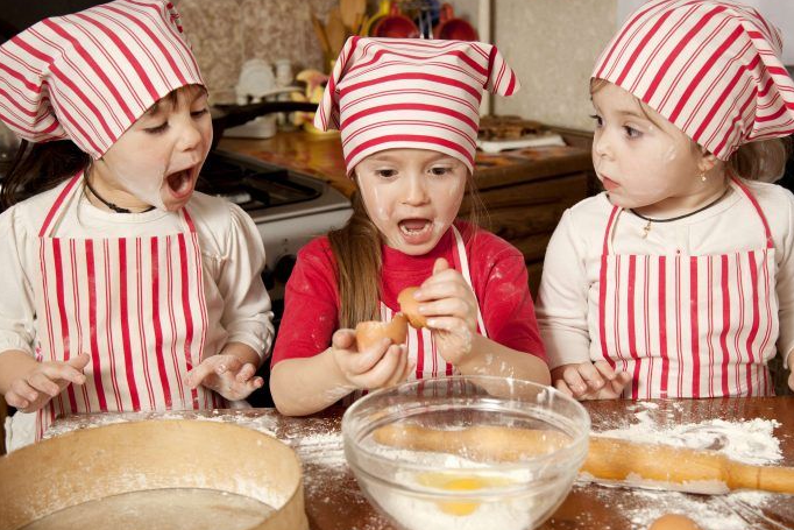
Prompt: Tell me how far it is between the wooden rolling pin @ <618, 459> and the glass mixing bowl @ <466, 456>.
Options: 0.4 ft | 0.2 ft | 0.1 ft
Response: 0.4 ft

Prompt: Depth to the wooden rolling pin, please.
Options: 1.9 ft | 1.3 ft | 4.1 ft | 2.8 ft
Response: 4.1 ft

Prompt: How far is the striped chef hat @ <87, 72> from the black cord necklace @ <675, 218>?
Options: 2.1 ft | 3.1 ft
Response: 2.1 ft

